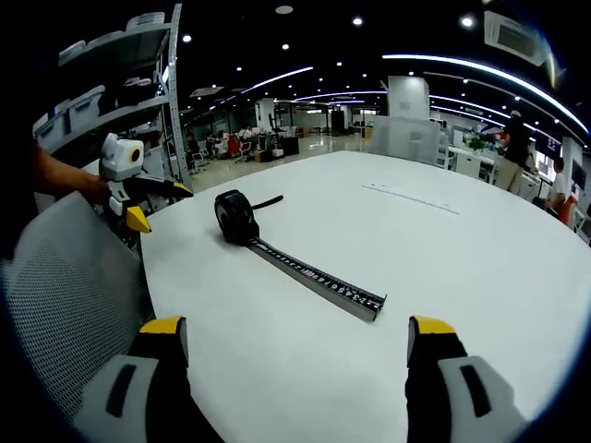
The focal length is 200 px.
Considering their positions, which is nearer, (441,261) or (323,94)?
(441,261)

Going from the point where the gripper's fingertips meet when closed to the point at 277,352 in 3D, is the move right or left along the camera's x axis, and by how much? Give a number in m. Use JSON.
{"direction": "left", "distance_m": 0.026}

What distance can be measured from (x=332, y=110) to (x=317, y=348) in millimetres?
6761

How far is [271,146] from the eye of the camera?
15.944 feet

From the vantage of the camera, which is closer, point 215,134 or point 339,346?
point 339,346

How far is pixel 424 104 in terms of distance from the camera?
3.986 meters

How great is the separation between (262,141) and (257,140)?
0.196 m

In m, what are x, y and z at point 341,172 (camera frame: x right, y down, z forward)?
(0.155, -0.207, 0.695)

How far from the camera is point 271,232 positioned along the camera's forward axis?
362mm

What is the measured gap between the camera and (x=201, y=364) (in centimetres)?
14.6

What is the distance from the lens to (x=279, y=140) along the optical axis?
4.791 meters

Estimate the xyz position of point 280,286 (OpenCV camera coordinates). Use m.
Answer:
(-0.025, 0.076, 0.244)

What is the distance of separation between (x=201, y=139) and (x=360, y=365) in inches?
271.92

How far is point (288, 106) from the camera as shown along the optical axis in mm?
5489

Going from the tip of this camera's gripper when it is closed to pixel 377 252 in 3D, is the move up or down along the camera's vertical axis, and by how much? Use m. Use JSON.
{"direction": "up", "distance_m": 0.023}

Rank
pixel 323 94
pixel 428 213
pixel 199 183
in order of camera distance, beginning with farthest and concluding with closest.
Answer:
pixel 323 94 → pixel 199 183 → pixel 428 213

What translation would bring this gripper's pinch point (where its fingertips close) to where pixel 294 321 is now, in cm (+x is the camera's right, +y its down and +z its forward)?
(-1.0, 4.1, 7.2)

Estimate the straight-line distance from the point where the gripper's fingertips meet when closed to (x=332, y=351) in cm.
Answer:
7.5

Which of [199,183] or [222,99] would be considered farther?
[222,99]

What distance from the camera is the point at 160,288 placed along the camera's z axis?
238 millimetres

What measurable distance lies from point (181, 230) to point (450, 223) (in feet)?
2.016

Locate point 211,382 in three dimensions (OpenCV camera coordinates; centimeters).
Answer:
(-8.5, 14.9, 12.9)

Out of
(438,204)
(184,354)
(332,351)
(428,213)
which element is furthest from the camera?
(438,204)

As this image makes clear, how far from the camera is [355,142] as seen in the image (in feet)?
16.774

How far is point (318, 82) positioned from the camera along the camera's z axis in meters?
5.131

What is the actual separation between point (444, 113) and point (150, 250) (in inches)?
287.83

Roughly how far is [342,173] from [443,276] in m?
0.539
